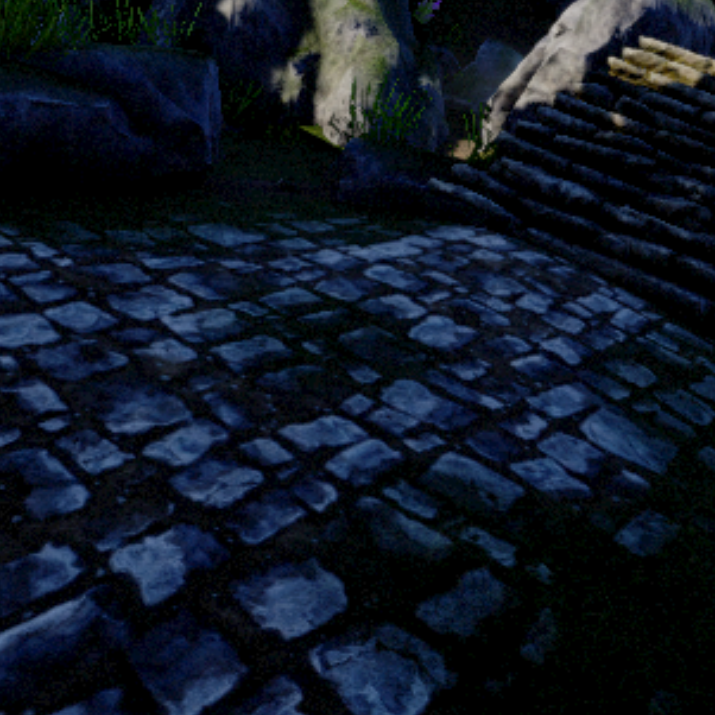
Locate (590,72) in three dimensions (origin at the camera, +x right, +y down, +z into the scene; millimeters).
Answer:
(2524, -3133, 8367)

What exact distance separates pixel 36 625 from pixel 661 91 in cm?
810

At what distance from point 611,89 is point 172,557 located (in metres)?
7.54

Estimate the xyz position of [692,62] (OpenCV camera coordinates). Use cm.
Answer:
(361, -321, 836)

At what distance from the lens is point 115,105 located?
17.4ft

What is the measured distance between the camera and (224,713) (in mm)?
1843

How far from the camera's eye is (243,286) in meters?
4.14

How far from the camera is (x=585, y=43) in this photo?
8322 millimetres

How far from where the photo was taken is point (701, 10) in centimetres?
992

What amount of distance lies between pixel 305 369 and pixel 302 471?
2.65 feet

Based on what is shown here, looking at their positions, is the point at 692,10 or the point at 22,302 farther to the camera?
the point at 692,10

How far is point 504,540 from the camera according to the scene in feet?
8.61

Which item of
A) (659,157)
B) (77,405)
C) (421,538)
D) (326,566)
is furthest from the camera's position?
(659,157)

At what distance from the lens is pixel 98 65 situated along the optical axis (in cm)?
548

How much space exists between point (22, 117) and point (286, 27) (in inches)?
305

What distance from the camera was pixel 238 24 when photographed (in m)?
10.6

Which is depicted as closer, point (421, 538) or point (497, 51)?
point (421, 538)

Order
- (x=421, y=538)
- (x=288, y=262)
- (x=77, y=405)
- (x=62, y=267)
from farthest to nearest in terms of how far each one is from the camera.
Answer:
(x=288, y=262), (x=62, y=267), (x=77, y=405), (x=421, y=538)

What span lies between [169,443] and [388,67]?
9.96 metres

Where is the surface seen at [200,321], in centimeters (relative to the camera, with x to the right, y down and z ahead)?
(-77, -18, 363)

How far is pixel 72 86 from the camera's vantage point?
16.3 ft

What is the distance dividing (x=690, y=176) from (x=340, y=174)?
3137 millimetres

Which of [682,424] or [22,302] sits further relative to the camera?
[682,424]
